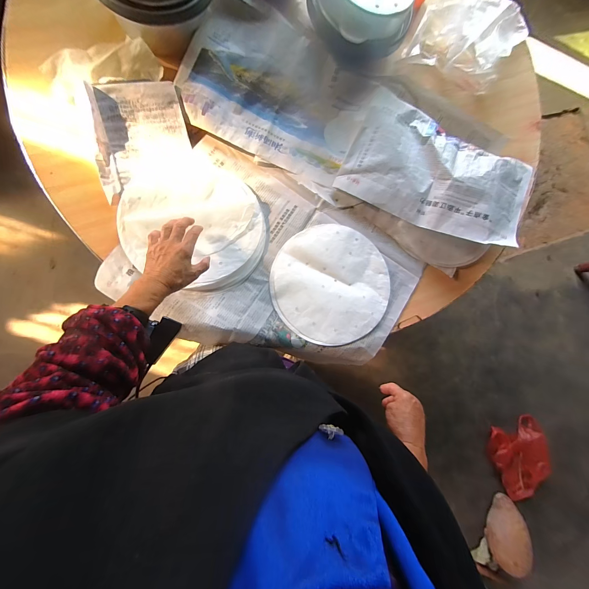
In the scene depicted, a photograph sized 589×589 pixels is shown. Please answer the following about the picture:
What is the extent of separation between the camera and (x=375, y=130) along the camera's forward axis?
0.562 meters

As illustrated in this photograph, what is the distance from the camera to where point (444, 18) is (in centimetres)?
61.5

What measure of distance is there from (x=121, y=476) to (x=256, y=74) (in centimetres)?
68.6

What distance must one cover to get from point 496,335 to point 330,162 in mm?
1386

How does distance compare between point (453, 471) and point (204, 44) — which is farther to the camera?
point (453, 471)

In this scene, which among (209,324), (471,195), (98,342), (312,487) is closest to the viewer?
(312,487)

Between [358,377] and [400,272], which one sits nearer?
[400,272]

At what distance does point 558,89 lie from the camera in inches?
68.46

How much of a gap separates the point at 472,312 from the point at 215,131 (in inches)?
59.29

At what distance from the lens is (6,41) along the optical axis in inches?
19.12

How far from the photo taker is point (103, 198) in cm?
50.3

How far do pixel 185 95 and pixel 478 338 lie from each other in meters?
1.543

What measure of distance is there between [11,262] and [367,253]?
137.6 centimetres

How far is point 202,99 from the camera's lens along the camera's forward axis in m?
0.519

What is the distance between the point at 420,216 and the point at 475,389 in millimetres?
1176

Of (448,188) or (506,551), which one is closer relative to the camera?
(448,188)

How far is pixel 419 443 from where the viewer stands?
384 mm

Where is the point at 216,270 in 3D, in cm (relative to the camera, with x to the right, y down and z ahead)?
(-15.0, -4.5, 50.4)

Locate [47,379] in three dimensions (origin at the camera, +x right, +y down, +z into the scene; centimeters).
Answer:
(-24.3, 8.3, 25.7)

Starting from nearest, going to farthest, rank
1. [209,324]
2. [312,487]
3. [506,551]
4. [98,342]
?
[312,487], [98,342], [209,324], [506,551]

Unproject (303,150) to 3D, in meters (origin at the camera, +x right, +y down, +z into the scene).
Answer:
(0.020, -0.313, 0.571)

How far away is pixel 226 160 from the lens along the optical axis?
53.7 centimetres

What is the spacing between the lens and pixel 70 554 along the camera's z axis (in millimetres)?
104
